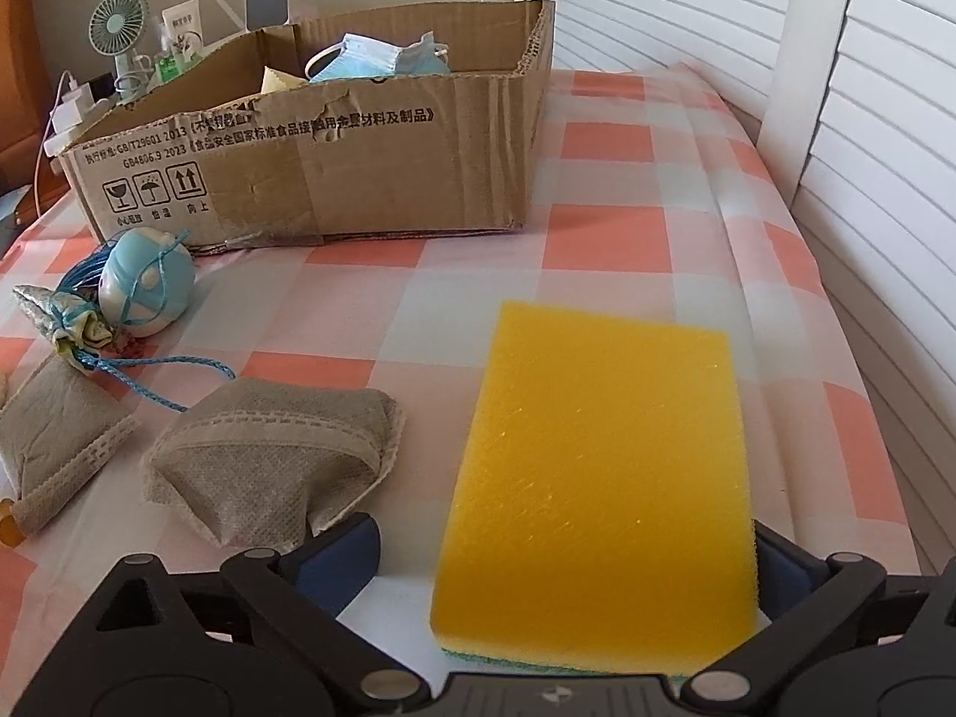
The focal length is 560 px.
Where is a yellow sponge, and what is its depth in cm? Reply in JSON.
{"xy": [598, 543], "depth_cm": 10.8}
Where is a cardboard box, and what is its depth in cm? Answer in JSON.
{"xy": [219, 160], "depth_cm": 20.5}
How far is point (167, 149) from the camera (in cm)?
19.6
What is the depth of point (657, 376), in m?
0.133
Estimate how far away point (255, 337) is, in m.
0.206
